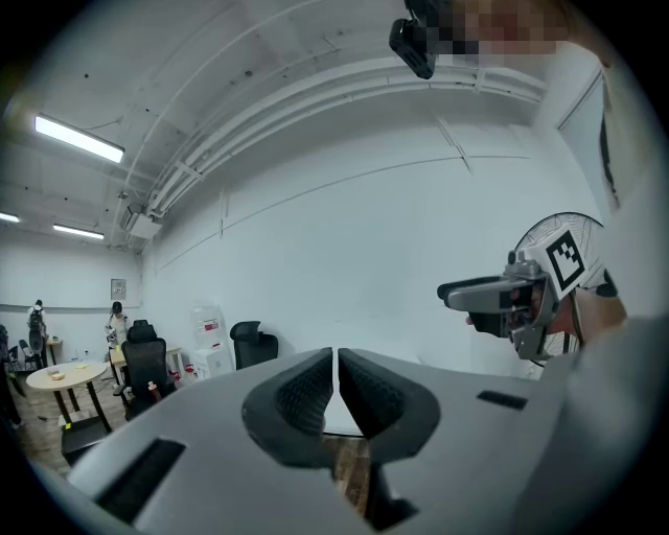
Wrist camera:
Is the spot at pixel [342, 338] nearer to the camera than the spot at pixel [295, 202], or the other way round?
the spot at pixel [342, 338]
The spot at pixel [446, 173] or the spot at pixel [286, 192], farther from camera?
the spot at pixel [286, 192]
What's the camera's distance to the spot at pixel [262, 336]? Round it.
120 cm
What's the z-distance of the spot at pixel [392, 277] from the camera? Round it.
105 cm
